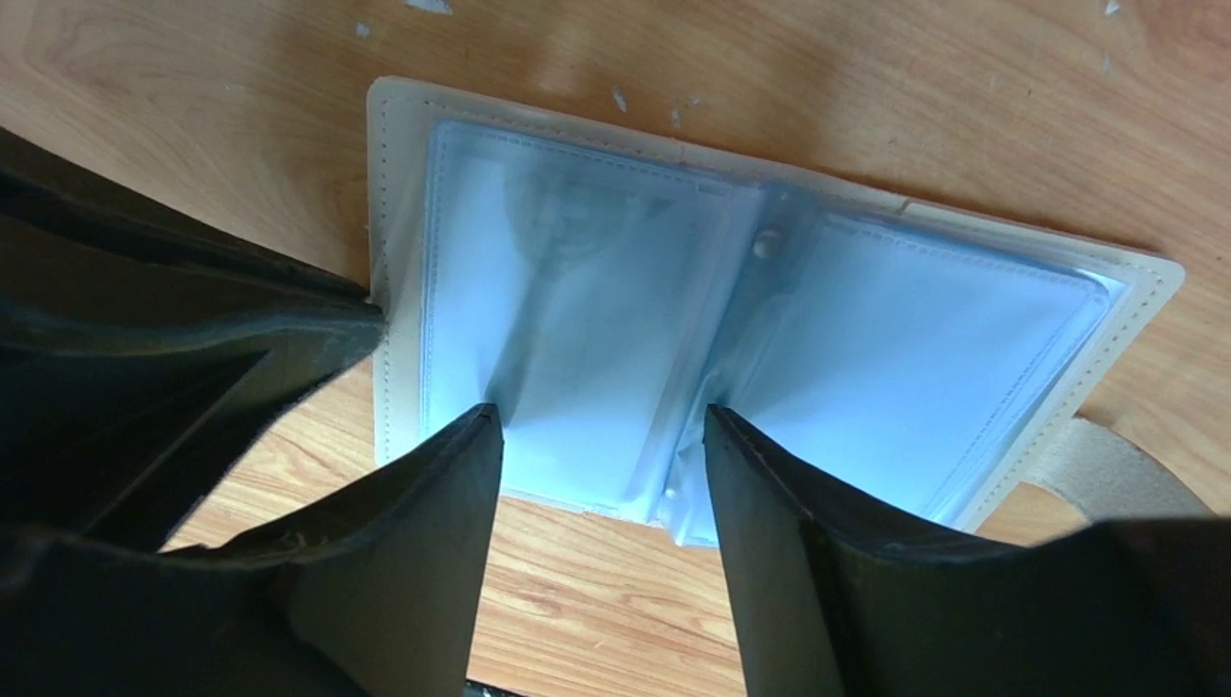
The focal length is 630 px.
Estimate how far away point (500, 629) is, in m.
0.211
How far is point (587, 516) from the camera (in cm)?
17.7
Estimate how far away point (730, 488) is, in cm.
12.7
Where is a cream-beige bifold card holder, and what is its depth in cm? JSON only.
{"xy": [630, 276], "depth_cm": 13.0}
